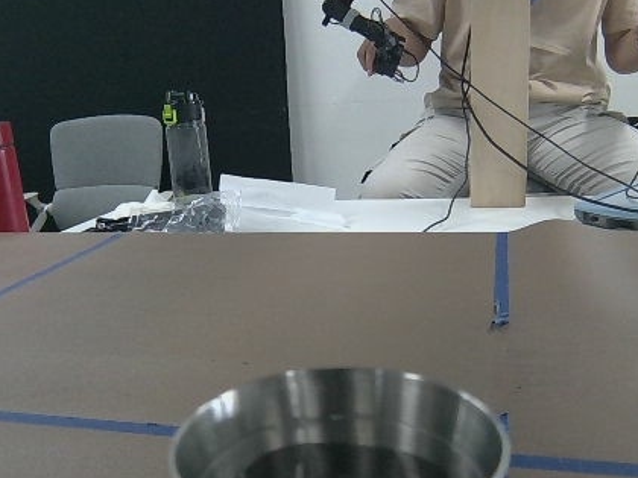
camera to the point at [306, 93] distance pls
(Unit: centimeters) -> Approx. 261.3 centimeters
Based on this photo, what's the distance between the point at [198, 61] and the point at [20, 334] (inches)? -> Approx. 86.0 inches
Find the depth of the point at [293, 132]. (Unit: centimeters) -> Approx. 265.6 centimeters
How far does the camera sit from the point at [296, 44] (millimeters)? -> Approx. 2577 millimeters
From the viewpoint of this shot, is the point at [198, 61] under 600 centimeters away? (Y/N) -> Y
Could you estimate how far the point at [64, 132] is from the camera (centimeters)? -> Approx. 251.0 centimeters
